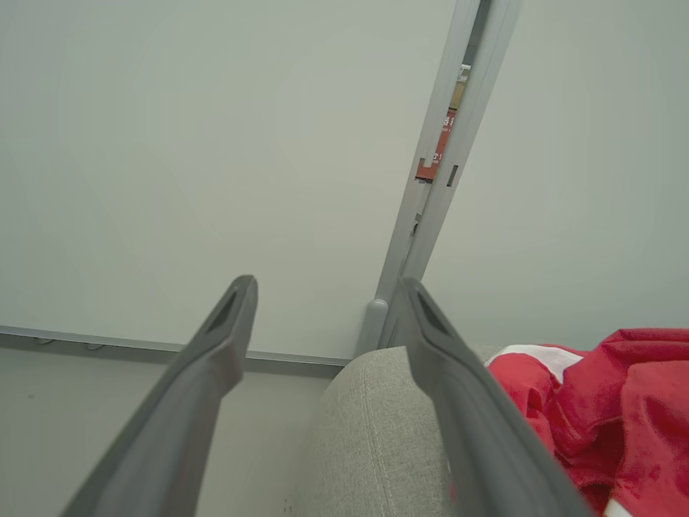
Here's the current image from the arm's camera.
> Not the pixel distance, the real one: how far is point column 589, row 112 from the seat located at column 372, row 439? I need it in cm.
57.3 cm
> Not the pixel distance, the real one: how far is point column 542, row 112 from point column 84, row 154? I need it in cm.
69.5 cm
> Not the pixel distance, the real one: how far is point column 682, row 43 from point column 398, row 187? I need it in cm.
45.4 cm
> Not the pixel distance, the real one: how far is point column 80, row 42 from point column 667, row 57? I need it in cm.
82.8 cm
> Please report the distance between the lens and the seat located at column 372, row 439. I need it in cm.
30.8 cm
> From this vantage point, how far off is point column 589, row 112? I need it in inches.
21.9 in
